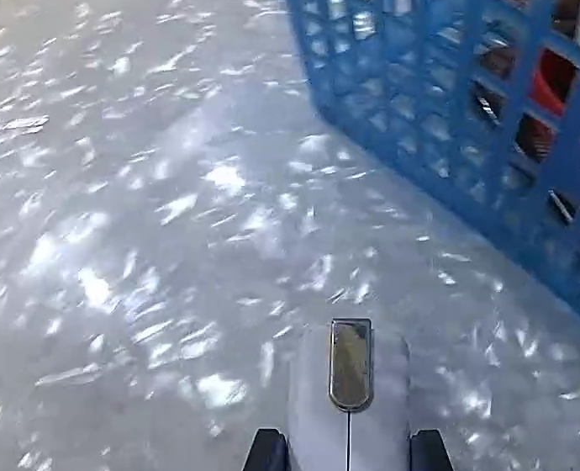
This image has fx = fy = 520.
[request] camera distance: the spot at pixel <105, 441> less than the spot at pixel <41, 60>?
[reply] yes
[request] camera distance: the spot at pixel <154, 155> less than the spot at pixel <173, 450>?
[reply] no
[request] camera distance: the spot at pixel <348, 375> less than the spot at pixel <19, 225>?
[reply] yes
[request] Range to the spot at pixel <171, 451>, in cm?
[reply] 13.4 centimeters
[request] From the spot at pixel <171, 451>, how far is the spot at pixel <19, 225>, in cm?
[reply] 10.9 centimeters
[request] Distance of the spot at pixel <41, 60> relative to the spot at pixel <348, 375>, in cm?
[reply] 22.6 centimeters
